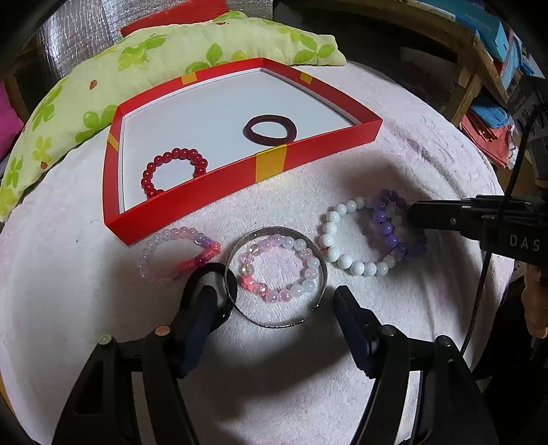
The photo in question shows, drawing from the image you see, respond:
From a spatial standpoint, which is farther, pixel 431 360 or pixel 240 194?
pixel 240 194

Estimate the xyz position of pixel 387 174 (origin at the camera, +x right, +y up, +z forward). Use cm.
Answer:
(10.9, 5.8, 17.4)

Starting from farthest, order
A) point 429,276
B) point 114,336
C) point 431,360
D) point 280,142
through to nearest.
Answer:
point 280,142, point 429,276, point 114,336, point 431,360

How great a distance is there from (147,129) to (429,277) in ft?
1.091

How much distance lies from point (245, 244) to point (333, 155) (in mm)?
117

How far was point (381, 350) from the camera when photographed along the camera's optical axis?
6.5cm

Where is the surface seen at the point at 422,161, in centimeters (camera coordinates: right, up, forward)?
(17.7, 8.7, 19.3)

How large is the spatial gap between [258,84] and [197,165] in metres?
0.198

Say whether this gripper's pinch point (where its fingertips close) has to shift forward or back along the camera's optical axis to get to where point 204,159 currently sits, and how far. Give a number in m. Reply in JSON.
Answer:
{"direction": "forward", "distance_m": 0.030}

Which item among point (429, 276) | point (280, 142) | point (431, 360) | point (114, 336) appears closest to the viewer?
point (431, 360)

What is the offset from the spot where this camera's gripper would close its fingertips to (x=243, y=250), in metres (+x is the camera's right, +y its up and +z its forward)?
(-0.019, 0.025, 0.003)

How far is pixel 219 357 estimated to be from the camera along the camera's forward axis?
0.104 metres

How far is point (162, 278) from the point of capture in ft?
0.407

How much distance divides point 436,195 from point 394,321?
141mm

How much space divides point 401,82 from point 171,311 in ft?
3.131

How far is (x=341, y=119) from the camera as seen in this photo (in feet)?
0.694

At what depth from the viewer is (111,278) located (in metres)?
0.123

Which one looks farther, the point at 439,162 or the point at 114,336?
the point at 439,162

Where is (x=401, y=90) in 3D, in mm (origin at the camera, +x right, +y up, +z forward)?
(300, 339, 337)

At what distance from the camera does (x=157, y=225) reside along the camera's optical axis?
0.135m

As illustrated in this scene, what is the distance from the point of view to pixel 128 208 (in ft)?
0.472

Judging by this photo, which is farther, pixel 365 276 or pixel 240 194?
pixel 240 194

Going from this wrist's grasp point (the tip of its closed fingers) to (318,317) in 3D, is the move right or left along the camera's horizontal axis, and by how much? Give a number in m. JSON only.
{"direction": "right", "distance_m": 0.027}

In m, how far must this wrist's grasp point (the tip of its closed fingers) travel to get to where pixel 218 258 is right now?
0.040

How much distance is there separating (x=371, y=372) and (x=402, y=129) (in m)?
0.296

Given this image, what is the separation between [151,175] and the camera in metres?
0.158

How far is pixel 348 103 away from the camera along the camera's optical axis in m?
0.201
